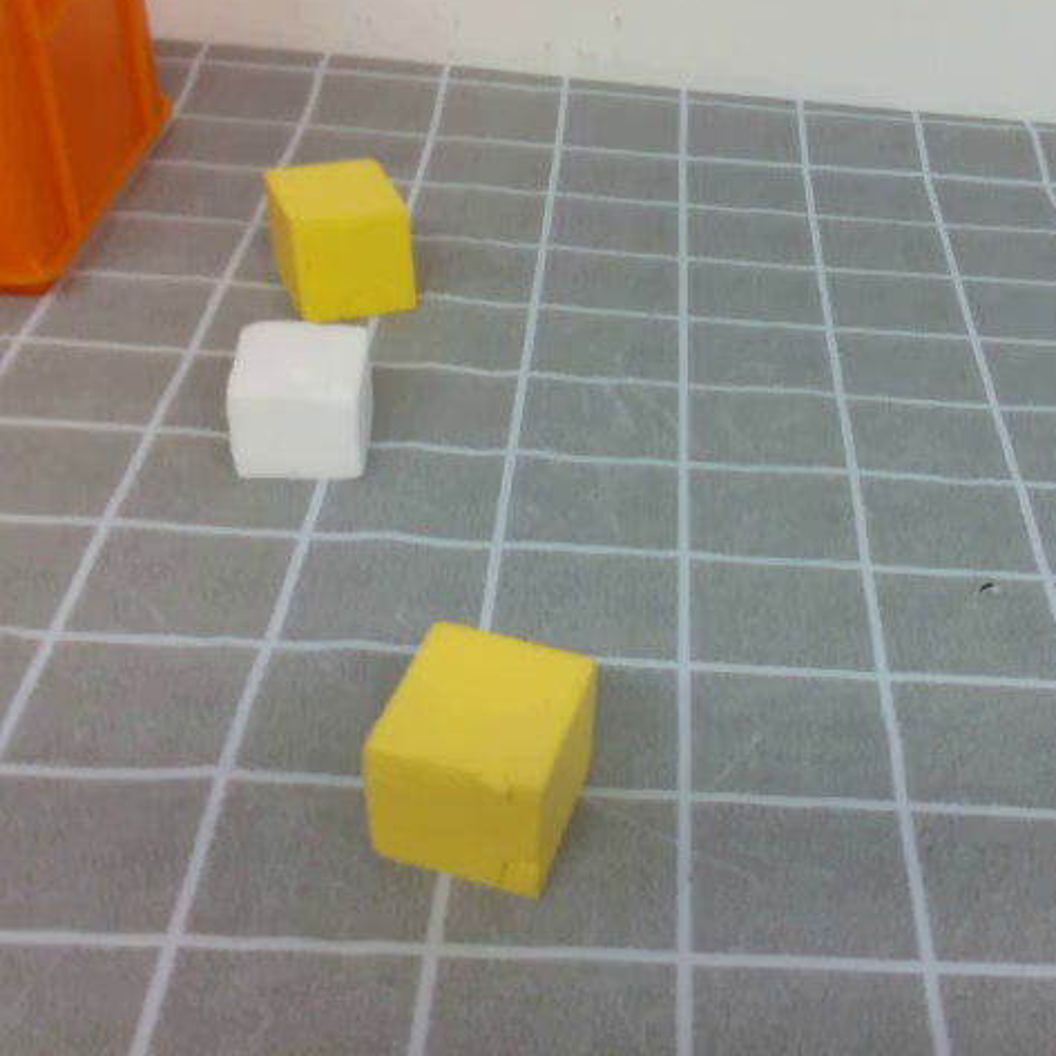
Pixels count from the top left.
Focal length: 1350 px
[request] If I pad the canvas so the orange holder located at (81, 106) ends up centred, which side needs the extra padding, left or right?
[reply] left
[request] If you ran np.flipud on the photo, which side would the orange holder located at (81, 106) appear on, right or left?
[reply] left
